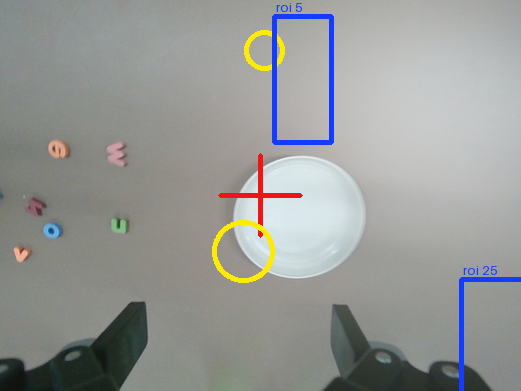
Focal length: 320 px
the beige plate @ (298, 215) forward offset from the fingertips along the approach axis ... 333 mm.
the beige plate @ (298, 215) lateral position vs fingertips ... Right by 70 mm.
